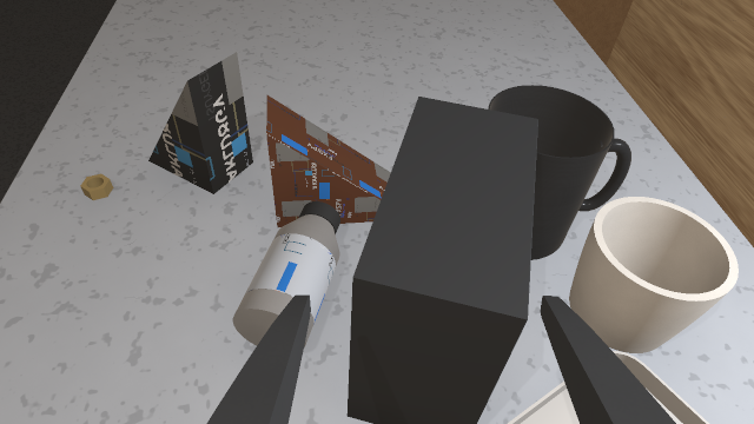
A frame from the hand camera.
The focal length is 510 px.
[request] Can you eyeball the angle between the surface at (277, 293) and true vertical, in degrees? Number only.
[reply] 85
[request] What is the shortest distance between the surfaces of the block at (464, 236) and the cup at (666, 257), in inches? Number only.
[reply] 2.1
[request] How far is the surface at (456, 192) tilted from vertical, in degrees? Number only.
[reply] 90
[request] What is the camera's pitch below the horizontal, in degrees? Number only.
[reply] 45
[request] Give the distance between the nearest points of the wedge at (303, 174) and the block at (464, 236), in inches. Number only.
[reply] 1.1
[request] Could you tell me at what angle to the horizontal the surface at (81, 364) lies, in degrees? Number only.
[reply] 0
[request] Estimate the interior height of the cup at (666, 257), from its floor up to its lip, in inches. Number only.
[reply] 2.7
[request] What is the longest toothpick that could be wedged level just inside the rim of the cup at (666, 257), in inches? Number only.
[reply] 3.0
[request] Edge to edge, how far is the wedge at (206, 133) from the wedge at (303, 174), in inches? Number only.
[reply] 1.5
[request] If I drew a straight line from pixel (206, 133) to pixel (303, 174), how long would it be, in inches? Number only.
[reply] 3.4
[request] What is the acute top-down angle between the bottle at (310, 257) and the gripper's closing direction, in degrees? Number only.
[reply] 78
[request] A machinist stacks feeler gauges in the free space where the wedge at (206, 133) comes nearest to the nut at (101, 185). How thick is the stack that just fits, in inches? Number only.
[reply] 1.6
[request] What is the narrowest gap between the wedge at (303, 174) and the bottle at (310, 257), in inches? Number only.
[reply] 0.3
